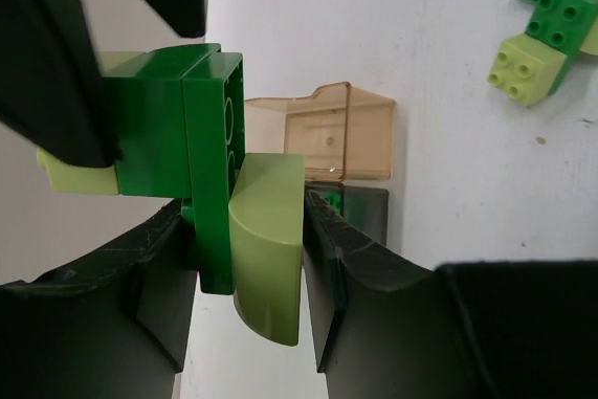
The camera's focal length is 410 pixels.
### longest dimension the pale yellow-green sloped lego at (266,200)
About 2.1in

